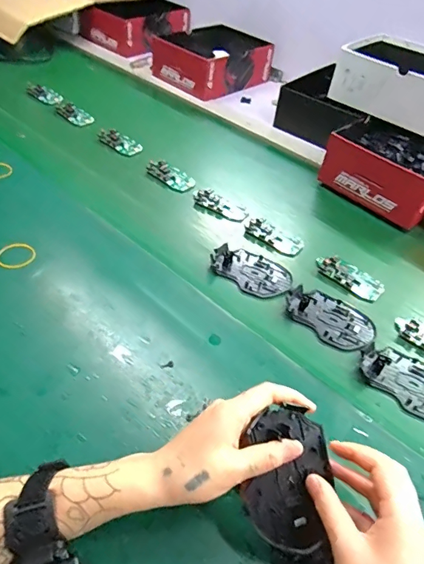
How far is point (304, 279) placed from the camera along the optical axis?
23.44 inches

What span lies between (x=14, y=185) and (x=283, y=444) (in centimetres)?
58.5

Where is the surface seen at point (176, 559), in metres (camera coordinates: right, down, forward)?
(-0.030, 0.233, 0.350)

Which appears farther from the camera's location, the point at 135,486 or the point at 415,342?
the point at 415,342

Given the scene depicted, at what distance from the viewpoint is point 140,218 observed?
25.41 inches

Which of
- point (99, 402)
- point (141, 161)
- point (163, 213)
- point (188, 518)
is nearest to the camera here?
point (188, 518)

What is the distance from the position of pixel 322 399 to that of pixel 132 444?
20.7 cm

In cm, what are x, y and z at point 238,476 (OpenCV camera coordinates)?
(2.1, 15.2, 32.7)

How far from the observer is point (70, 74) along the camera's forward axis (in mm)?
1027

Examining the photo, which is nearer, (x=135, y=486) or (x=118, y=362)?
(x=135, y=486)

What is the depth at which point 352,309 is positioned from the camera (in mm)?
558

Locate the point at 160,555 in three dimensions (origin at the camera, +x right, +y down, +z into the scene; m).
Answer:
(-0.044, 0.230, 0.351)

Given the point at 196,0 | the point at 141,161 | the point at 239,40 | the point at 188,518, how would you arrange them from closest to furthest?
the point at 188,518 → the point at 141,161 → the point at 239,40 → the point at 196,0

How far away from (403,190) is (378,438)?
398 mm

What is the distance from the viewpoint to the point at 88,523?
0.324 meters

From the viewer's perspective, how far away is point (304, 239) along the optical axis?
0.646 m

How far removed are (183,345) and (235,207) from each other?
0.292 metres

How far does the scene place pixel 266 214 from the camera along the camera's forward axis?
2.234ft

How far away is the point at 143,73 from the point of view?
1065 millimetres

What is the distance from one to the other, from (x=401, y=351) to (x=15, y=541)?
1.457ft

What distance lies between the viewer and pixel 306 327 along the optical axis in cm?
53.2

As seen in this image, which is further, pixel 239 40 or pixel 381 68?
pixel 239 40

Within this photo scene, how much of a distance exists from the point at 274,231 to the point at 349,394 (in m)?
0.280
